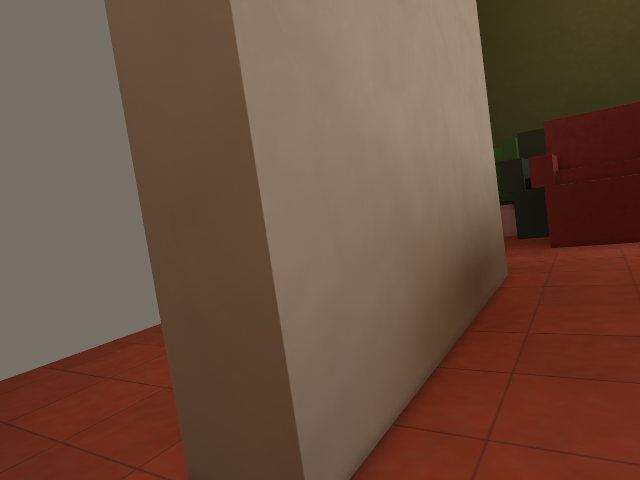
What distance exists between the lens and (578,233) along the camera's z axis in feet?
9.634

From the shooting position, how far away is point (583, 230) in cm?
291.8

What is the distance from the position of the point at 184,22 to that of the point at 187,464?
819 millimetres

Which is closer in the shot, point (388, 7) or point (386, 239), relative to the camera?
point (386, 239)

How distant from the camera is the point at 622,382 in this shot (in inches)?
39.96

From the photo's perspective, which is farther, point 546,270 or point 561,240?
point 561,240

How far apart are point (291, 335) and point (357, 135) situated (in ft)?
1.596

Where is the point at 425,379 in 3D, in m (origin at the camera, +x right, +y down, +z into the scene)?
(0.292, 0.386, 1.176)

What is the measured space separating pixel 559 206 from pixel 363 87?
2.528m

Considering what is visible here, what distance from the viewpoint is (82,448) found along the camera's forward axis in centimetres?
108.2

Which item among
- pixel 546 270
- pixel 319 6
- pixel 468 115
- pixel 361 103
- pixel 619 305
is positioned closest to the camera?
pixel 319 6

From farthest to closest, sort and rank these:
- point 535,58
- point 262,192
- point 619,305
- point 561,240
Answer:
1. point 535,58
2. point 561,240
3. point 619,305
4. point 262,192

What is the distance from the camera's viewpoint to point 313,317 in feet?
2.455

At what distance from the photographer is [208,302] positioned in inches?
29.60

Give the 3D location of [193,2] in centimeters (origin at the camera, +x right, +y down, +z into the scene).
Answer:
(-20.0, -37.6, 67.4)

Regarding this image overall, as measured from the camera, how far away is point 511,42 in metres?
4.607

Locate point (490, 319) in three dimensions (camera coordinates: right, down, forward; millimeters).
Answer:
(656, 306, 1635)

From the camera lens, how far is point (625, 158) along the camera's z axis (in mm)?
3175

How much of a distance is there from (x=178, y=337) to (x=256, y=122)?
0.432 meters

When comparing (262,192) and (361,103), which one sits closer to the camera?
(262,192)

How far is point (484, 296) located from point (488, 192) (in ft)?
1.839

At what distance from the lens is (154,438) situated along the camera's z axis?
3.539ft

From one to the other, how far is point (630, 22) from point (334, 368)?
4.963 m
